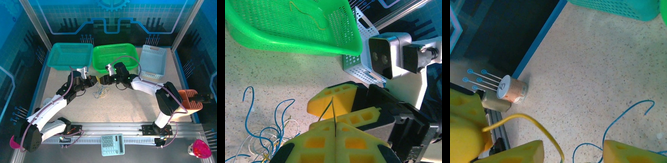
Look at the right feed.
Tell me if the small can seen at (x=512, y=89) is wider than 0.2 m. no
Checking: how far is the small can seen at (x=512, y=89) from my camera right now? Roughly 42.3 cm from the viewpoint.
